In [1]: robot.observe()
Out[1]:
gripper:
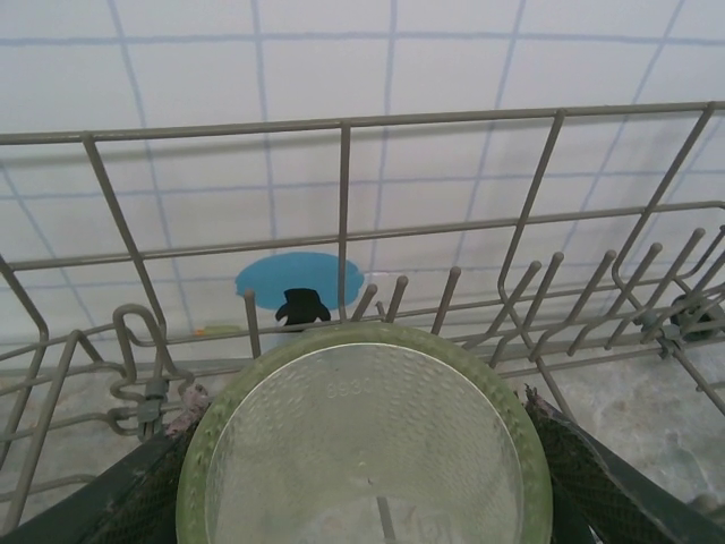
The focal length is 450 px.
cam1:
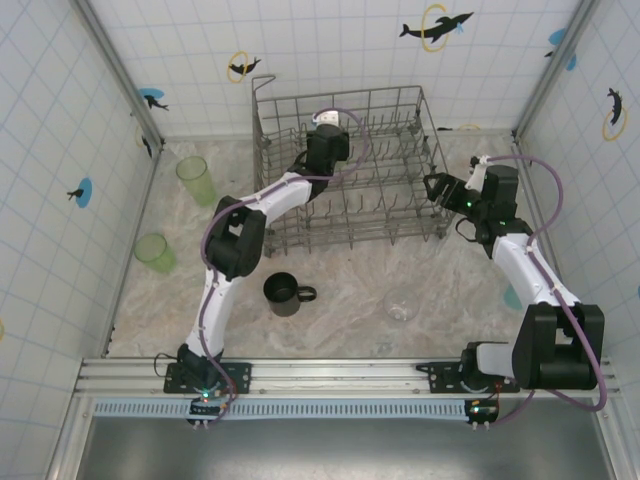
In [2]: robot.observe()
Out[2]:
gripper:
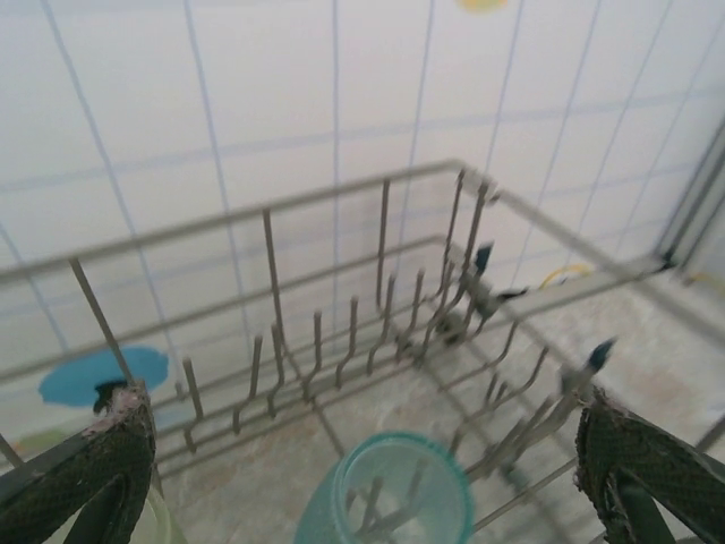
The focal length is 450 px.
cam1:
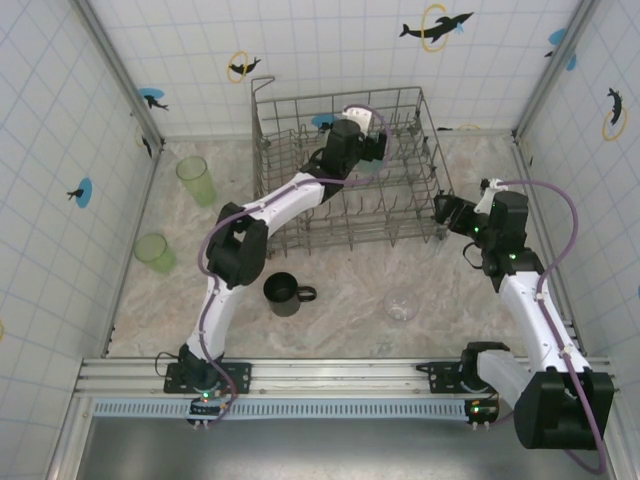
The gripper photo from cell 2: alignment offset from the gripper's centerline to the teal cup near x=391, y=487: right: 1.0 centimetres, down: 7.6 centimetres
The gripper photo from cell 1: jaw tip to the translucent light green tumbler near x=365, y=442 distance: 0.4 centimetres
